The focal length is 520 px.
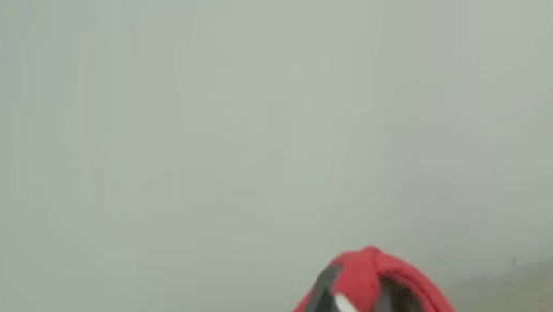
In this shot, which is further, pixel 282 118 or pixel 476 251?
pixel 476 251

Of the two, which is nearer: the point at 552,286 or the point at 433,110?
the point at 552,286

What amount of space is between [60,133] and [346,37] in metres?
0.24

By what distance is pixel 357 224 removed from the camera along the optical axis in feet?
1.59

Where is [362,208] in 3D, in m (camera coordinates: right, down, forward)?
(0.080, 0.049, 0.482)

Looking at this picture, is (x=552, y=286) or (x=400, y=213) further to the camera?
(x=400, y=213)

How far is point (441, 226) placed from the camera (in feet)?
1.64

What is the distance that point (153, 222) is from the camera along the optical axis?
18.09 inches

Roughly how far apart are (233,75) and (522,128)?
0.28 metres

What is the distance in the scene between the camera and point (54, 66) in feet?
1.39

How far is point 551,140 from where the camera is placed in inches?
19.45

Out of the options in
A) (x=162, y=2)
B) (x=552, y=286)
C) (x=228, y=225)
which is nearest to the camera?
(x=552, y=286)

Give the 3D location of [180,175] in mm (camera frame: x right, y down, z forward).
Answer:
(-80, 18, 453)

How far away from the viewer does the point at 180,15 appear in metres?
0.43

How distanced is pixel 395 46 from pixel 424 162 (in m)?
0.11

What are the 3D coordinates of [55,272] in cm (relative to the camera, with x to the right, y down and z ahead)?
(-18.6, 10.0, 45.7)

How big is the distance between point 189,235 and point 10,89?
175 millimetres

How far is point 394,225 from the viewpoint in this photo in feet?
1.61

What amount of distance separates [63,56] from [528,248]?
18.50 inches

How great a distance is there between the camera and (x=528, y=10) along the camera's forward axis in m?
0.46

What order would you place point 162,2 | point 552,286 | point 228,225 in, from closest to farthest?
1. point 552,286
2. point 162,2
3. point 228,225

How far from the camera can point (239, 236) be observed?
0.47m

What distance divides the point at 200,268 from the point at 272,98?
0.17 meters
